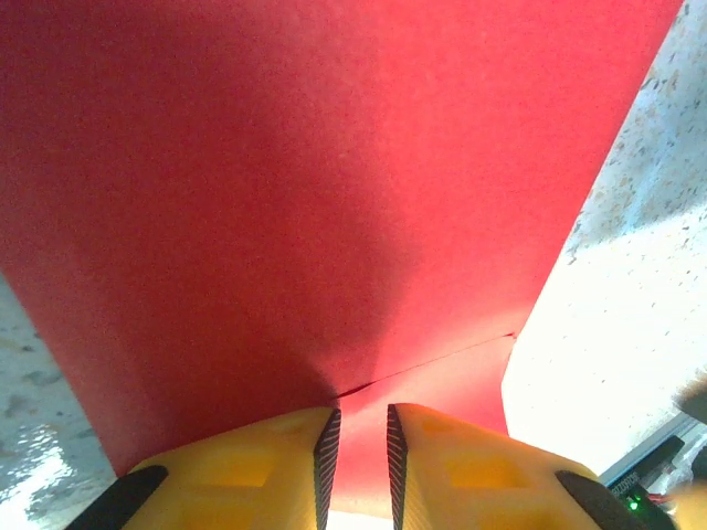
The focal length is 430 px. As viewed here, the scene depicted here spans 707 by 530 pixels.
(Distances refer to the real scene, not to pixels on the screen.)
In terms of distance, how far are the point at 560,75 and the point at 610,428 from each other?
0.792 feet

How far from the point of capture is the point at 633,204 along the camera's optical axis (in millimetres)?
116

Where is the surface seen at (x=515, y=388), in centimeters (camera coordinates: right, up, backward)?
(5.2, -4.0, -13.9)

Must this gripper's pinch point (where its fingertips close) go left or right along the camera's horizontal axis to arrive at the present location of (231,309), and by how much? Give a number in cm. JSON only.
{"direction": "left", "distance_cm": 2.0}

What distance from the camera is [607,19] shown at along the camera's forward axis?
0.073 m

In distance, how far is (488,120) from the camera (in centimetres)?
7.1

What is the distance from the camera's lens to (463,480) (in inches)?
2.59

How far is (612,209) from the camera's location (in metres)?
0.111

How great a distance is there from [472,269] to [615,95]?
45 millimetres

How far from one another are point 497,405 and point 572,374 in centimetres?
4.8

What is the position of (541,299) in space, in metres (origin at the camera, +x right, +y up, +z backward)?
(0.051, -0.010, -0.116)

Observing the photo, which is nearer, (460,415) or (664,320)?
(460,415)

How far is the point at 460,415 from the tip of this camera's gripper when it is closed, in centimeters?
4.4

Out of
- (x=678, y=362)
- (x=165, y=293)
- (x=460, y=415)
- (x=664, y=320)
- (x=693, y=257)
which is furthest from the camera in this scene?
(x=678, y=362)

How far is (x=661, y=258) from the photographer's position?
0.487ft

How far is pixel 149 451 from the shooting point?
0.070 metres

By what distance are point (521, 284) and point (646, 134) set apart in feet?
0.151

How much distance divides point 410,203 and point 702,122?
0.097 m

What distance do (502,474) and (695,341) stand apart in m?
0.252

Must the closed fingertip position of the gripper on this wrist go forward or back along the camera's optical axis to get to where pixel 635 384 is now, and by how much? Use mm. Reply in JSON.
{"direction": "forward", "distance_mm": 130}

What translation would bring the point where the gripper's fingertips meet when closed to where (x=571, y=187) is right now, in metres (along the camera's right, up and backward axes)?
(0.047, 0.051, -0.001)

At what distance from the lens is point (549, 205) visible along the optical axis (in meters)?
0.093

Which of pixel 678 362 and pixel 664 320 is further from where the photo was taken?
pixel 678 362

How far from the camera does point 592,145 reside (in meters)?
0.090

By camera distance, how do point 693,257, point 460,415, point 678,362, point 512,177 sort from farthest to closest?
point 678,362 → point 693,257 → point 460,415 → point 512,177

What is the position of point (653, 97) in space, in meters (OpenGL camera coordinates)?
(0.067, 0.037, -0.095)

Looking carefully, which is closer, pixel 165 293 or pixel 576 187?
pixel 165 293
